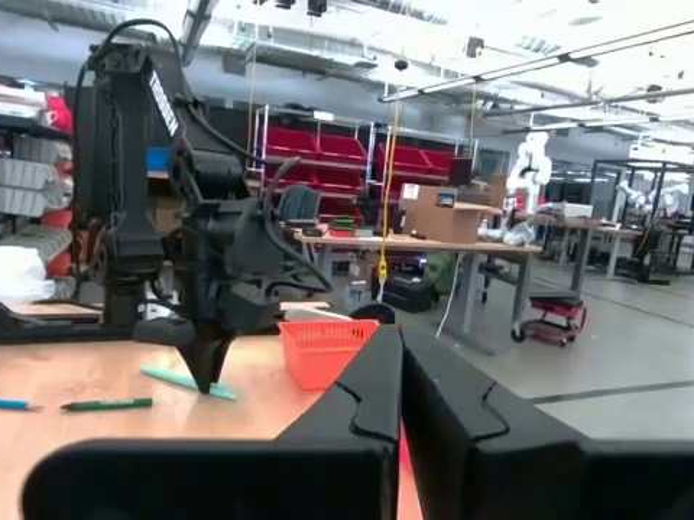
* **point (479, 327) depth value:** 3.78 meters
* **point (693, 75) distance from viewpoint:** 5.10 meters
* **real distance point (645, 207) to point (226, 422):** 6.45 meters
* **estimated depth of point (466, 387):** 0.07 meters
